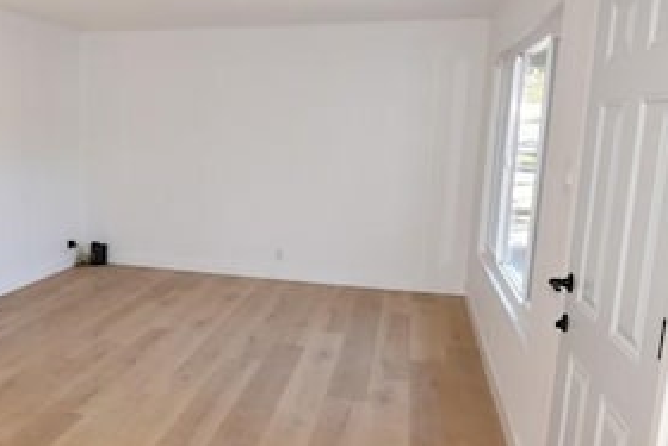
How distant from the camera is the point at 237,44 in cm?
634

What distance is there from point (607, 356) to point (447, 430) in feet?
5.62

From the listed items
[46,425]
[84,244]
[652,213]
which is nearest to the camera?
[652,213]

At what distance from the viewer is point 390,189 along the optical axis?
639cm

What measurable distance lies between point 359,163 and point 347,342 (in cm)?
214

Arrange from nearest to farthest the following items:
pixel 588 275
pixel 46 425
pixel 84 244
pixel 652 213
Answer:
pixel 652 213, pixel 588 275, pixel 46 425, pixel 84 244

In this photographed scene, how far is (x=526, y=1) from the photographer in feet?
13.2

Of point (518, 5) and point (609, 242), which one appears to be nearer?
point (609, 242)

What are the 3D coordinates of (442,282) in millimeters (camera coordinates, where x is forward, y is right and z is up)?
(6432, 921, -566)

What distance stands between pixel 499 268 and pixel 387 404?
143 centimetres

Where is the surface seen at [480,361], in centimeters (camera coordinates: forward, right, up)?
(466, 91, -93)

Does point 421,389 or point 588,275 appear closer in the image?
point 588,275

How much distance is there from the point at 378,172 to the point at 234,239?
1567mm

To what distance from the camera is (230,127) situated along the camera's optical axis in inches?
255

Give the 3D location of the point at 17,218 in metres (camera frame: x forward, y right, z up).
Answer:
(5.48, -2.94, 0.05)

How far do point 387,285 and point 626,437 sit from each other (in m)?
4.67

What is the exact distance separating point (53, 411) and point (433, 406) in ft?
6.94

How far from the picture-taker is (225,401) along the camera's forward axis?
3578mm

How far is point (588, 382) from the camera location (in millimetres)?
2157

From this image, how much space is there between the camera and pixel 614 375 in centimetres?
193

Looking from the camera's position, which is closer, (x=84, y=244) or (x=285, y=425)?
(x=285, y=425)

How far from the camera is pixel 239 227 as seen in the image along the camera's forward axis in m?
6.61

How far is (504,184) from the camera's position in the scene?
16.9 ft
